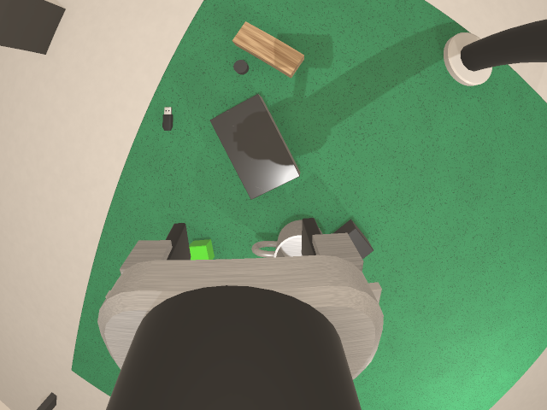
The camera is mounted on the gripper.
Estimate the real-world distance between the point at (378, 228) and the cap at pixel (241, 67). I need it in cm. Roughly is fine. Around 34 centimeters
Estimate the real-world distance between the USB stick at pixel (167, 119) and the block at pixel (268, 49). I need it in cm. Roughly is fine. Around 19 centimeters
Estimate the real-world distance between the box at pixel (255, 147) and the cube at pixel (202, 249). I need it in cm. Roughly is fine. Around 19 centimeters
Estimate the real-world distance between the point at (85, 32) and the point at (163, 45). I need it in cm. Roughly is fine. Around 53 centimeters
